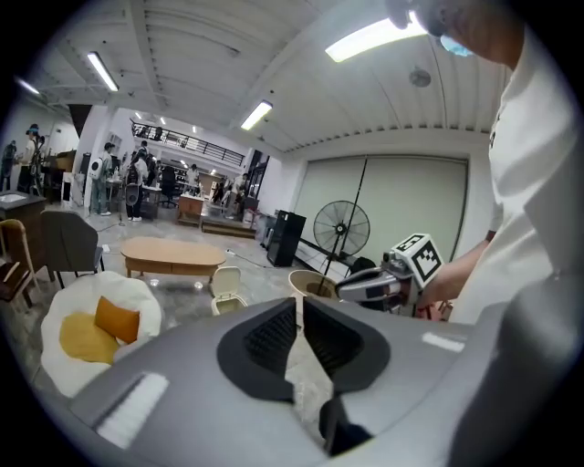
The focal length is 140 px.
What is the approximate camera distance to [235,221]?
4049mm

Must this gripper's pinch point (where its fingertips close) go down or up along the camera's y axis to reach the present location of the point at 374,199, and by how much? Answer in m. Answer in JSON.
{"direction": "up", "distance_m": 0.633}

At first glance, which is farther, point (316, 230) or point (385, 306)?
point (316, 230)

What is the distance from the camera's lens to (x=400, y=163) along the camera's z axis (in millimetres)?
1875

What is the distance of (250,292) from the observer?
155.7cm

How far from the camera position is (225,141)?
20.225 feet

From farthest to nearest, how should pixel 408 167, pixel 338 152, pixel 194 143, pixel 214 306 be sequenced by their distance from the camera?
pixel 194 143 > pixel 338 152 > pixel 408 167 > pixel 214 306

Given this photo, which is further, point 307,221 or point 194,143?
point 194,143

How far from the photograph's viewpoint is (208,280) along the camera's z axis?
147.1 centimetres

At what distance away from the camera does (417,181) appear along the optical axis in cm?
165.5

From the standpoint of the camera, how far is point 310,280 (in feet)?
6.535

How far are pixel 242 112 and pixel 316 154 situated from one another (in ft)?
6.477

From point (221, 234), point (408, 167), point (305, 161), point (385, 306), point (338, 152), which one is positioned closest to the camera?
point (385, 306)

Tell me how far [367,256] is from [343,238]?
715mm

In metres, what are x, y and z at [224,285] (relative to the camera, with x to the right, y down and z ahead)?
(-0.468, 0.373, 0.847)

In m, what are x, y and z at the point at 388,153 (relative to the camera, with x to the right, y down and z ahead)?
(1.717, -1.414, 2.002)

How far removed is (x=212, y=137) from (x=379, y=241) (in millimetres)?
8418

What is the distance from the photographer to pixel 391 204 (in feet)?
6.483

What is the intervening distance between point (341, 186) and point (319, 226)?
1.383 meters

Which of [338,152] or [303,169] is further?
[303,169]

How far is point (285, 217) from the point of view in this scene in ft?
8.170

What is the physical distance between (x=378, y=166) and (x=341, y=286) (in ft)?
9.165

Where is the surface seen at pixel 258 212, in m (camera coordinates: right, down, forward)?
(-1.151, -0.650, 4.455)

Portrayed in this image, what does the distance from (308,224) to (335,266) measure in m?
1.322

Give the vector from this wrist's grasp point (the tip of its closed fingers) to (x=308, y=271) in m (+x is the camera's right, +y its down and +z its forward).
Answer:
(0.195, 0.469, 1.643)

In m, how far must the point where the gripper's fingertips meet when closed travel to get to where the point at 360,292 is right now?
0.147

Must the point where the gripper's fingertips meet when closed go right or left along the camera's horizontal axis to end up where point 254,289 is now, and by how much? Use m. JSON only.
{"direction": "left", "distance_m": 0.506}
